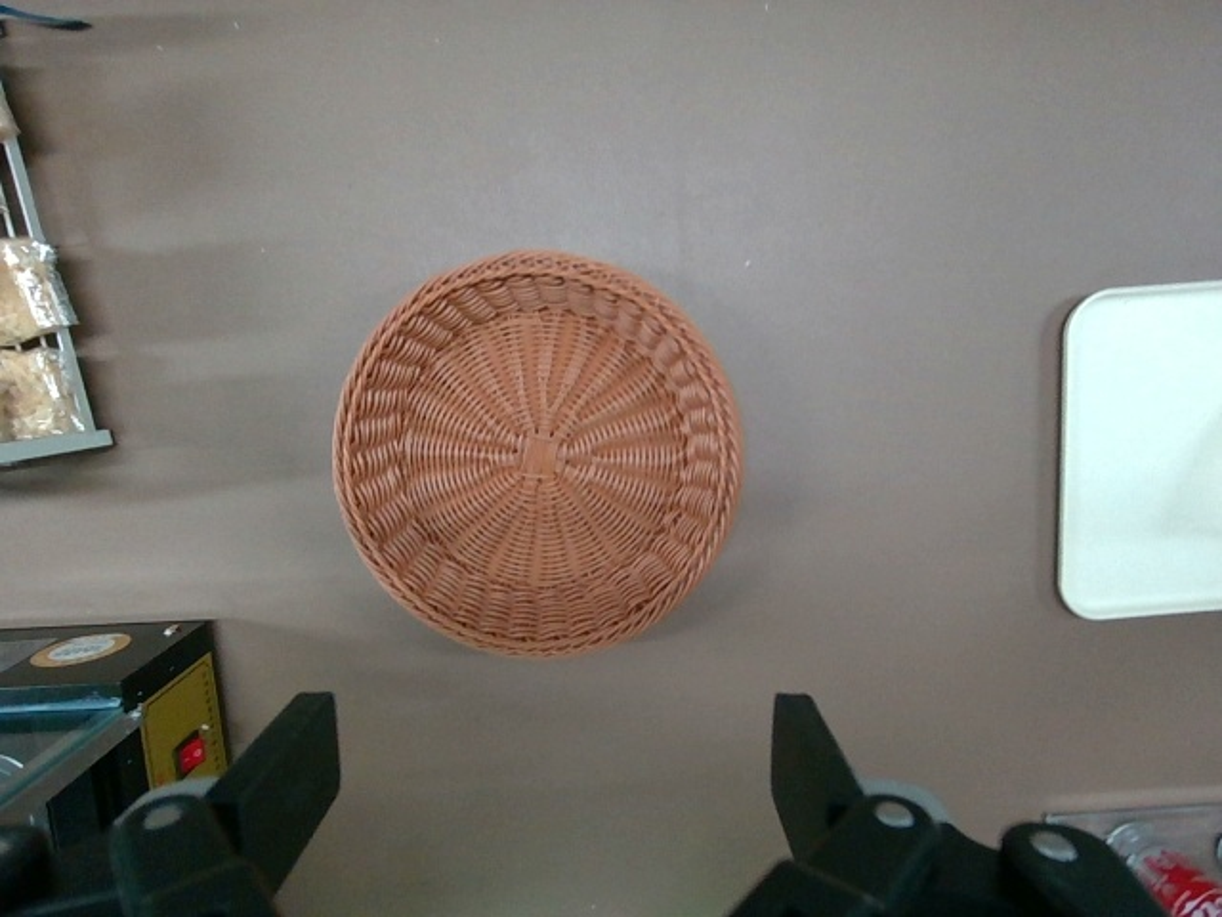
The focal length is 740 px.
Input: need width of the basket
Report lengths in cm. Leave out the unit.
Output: 28.8
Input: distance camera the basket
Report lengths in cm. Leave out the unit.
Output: 56.7
